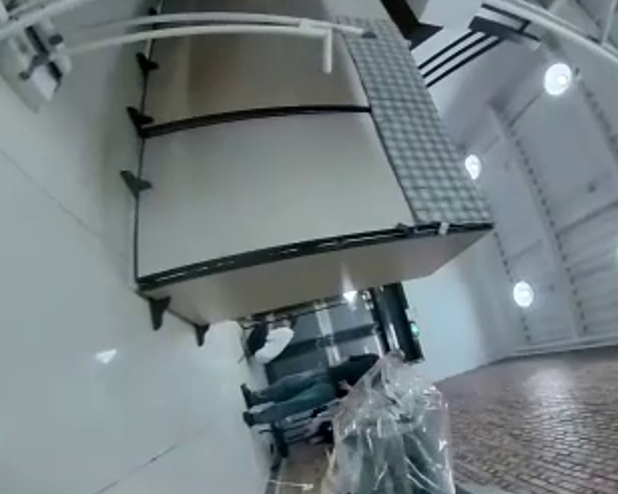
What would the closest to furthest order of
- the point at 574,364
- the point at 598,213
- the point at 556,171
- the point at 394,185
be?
the point at 394,185, the point at 574,364, the point at 598,213, the point at 556,171

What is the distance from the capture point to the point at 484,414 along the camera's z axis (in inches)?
92.82

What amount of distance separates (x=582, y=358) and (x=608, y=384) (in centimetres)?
181.3

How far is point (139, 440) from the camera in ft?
2.829

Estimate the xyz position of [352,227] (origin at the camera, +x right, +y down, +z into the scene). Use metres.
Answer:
(0.191, -0.090, 1.406)

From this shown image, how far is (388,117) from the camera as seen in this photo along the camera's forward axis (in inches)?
70.64

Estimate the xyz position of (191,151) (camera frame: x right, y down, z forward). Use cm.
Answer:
(-59.2, -48.9, 160.6)

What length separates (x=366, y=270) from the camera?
5.734ft

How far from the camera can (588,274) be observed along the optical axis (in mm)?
3987

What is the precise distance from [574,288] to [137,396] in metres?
6.471

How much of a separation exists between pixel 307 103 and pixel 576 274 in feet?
18.264

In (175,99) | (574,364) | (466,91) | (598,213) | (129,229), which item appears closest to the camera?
(129,229)

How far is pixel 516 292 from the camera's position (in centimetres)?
545.1

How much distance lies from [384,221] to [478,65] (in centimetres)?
524.1

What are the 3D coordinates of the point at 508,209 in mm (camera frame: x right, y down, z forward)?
(4236, -1053, 5858)

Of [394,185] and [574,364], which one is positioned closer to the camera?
[394,185]

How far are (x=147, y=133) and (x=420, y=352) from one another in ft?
18.104

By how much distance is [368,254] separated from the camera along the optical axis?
152.1cm

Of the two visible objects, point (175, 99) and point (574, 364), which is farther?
point (574, 364)

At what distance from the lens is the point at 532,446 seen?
1.326 meters

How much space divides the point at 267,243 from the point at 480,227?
108.3 cm

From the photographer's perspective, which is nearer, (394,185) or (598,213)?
(394,185)

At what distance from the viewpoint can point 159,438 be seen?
3.267ft
